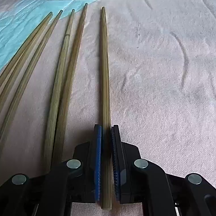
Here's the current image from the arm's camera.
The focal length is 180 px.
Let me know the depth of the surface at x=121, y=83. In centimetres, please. Close to 15.3 cm.
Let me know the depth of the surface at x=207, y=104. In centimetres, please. Looks like 13.0 cm.
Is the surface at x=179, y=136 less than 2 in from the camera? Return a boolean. False
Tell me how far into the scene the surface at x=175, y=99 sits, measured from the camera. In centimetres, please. Looks like 13.7 cm.
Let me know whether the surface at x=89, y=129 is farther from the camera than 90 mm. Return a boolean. True
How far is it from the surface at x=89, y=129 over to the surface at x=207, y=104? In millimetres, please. Looks like 98 mm.
